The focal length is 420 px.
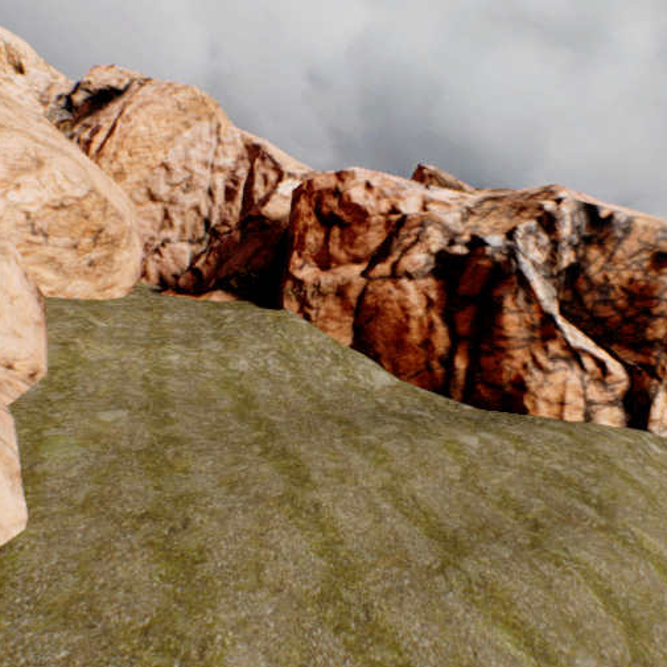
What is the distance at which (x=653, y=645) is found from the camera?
873 cm

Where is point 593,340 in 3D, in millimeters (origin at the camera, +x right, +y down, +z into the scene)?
(13904, 372, 21876)

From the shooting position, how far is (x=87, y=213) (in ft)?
78.4

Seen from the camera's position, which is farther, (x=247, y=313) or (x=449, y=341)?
(x=247, y=313)

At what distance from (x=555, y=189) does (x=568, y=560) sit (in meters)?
23.2

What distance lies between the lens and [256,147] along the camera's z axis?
190ft

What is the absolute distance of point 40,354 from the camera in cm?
1561

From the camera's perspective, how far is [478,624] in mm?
8100

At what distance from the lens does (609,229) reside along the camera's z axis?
76.7 ft

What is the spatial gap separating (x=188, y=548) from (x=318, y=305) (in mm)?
19147

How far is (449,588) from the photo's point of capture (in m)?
8.87

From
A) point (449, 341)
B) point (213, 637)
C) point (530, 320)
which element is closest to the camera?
point (213, 637)

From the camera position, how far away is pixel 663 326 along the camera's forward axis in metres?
20.7

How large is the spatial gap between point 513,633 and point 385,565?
286cm

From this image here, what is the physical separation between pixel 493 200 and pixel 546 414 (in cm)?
1491

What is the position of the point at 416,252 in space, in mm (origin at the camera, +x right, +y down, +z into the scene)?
(4986, -4723, 25157)

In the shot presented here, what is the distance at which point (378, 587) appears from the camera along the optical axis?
8.60 metres

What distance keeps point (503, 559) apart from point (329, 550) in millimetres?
4520

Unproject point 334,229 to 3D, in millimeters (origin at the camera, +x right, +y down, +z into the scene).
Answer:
(167, -7053, 29372)

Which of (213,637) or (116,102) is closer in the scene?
(213,637)

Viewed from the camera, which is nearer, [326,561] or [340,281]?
[326,561]

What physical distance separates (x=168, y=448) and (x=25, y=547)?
14.7 ft

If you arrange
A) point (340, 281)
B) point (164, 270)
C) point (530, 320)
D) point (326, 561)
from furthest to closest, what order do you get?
point (164, 270)
point (340, 281)
point (530, 320)
point (326, 561)
